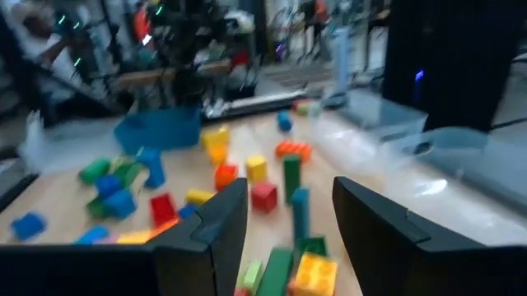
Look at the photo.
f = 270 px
Imagine someone sliding the blue block seen at (28, 226) over to the orange square block seen at (288, 147). Right or left, in the image?
right
To get to the yellow cube seen at (315, 279), which way along the depth axis does the blue block seen at (28, 226) move, closer to the camera or farther from it?
closer
To put the yellow cube seen at (315, 279) where the blue block seen at (28, 226) is, should it go right or left in the photo?
left
Judging by depth from the camera, is the orange square block seen at (288, 147) farther or closer than the yellow cube seen at (315, 279)?
farther
For moving the yellow cube seen at (315, 279) to the orange square block seen at (288, 147), state the direction in the image: up or down.
up
